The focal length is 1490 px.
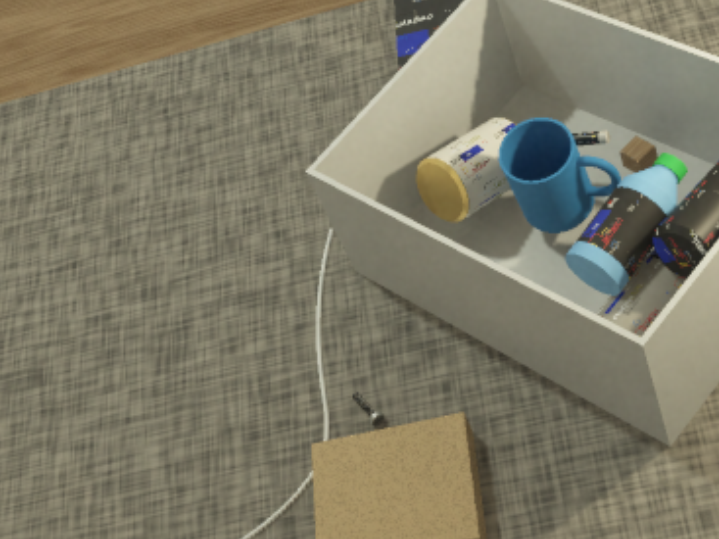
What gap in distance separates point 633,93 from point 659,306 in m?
0.277

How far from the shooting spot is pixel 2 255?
5.801ft

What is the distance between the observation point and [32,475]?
156.2 cm

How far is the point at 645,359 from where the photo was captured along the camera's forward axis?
125.8 cm

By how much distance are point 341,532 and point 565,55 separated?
1.828ft

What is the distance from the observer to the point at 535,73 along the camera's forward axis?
163.9 cm

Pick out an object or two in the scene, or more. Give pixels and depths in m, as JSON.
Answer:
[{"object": "jar", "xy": [710, 208], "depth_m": 1.338}, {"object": "box", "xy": [398, 500], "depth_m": 1.373}, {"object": "mug", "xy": [543, 157], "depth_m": 1.517}]

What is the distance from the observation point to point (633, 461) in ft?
4.501

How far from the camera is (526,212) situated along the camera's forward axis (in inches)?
58.99

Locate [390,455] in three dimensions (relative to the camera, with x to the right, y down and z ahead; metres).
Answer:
(0.029, 0.174, 1.404)

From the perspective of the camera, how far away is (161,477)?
151.3 centimetres

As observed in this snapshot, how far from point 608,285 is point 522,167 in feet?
0.617

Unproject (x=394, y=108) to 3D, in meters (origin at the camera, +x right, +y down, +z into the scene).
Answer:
(0.036, -0.165, 1.522)

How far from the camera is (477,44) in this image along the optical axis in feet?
5.191
